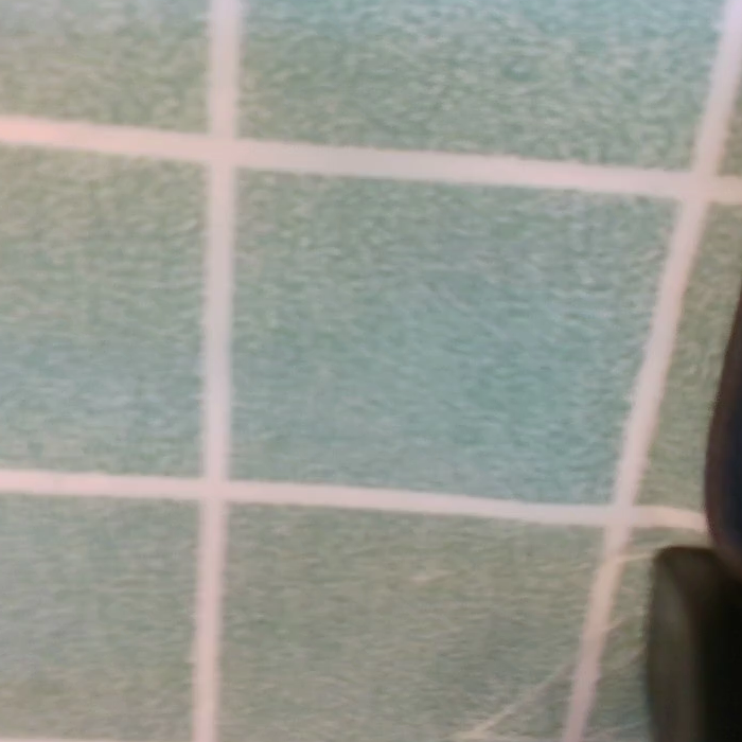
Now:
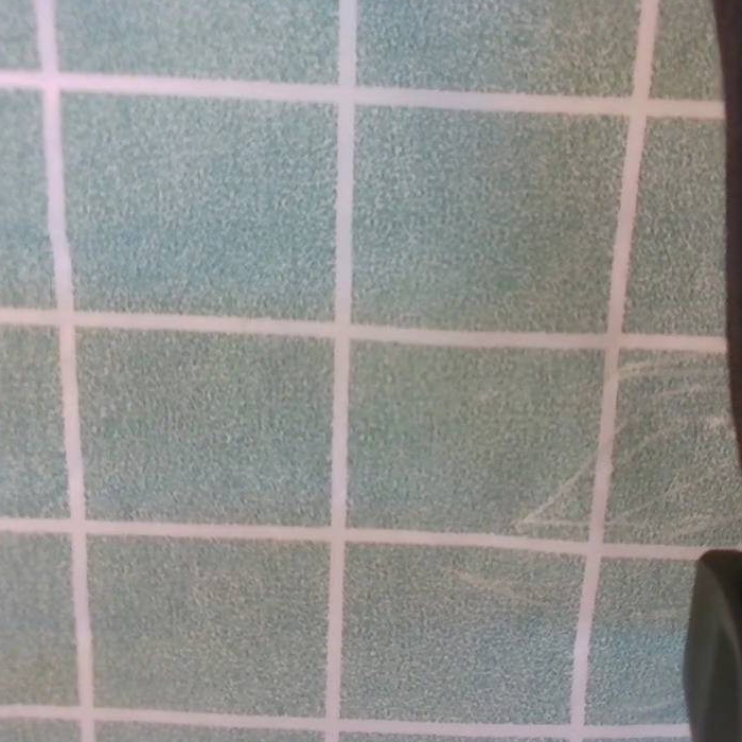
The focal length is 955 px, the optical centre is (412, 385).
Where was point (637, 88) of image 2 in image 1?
[701, 159]
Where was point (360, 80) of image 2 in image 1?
[246, 129]
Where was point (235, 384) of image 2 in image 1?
[59, 561]
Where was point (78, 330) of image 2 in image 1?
out of view
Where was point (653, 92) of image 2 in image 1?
[726, 166]
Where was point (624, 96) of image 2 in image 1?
[678, 171]
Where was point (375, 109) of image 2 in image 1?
[270, 177]
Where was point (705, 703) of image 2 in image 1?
on the gripper
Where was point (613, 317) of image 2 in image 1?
[627, 484]
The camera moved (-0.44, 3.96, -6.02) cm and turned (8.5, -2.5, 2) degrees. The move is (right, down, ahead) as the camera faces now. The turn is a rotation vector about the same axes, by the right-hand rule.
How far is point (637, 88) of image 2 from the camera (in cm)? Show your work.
In image 1: (701, 159)
Lens distortion: small
With the camera's turn undone = (701, 159) rotated by (-8.5, 2.5, -2) degrees = (734, 292)
Disparity in y = 292 - 88 = 204 px
Pixels from centre = 292 - 385 = -93 px
Depth = (focal length × move down - pixels from centre × move ahead) / disparity = (955 × 3.96 - (-93) × (-6.02)) / 204 = (3781.8 - 559.86) / 204 = 3221.94 / 204 = 15.8 cm
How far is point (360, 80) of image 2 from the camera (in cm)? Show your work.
In image 1: (246, 129)
Lens distortion: small
With the camera's turn undone = (246, 129) rotated by (-8.5, 2.5, -2) degrees = (287, 282)
Disparity in y = 282 - 80 = 202 px
Pixels from centre = 282 - 385 = -103 px
Depth = (focal length × move down - pixels from centre × move ahead) / disparity = (955 × 3.96 - (-103) × (-6.02)) / 202 = (3781.8 - 620.06) / 202 = 3161.74 / 202 = 15.7 cm
